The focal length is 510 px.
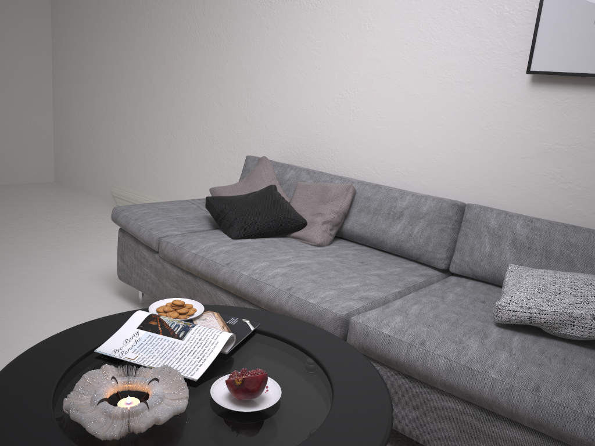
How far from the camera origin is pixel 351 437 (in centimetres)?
110

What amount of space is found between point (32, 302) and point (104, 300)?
343 millimetres

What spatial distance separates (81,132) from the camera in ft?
16.7

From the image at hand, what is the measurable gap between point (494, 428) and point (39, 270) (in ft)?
8.87

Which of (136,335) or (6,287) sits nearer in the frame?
(136,335)

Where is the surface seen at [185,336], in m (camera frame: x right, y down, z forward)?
(-0.36, 0.31, 1.40)

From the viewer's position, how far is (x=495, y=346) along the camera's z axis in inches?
62.7

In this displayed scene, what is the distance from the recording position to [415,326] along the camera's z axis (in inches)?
67.3

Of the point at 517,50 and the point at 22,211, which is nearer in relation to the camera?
the point at 517,50

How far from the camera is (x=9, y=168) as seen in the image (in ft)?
17.1

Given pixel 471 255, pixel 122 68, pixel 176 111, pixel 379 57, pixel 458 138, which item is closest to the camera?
pixel 471 255

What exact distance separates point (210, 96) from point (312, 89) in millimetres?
986

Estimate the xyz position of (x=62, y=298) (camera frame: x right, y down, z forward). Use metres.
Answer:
(-1.35, 0.39, 2.71)

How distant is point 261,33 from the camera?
3.42m

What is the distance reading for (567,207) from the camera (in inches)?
92.5

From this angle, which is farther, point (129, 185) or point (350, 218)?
point (129, 185)

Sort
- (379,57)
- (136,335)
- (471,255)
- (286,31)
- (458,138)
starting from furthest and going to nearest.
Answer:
(286,31), (379,57), (458,138), (471,255), (136,335)

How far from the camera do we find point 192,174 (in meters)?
4.06

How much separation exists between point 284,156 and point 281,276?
1517 mm

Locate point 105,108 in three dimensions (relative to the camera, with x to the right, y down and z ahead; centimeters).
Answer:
(-197, -106, 476)

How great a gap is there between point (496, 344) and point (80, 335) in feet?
4.02

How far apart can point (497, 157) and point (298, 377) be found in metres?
1.68

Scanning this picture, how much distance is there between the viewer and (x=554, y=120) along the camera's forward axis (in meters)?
2.34
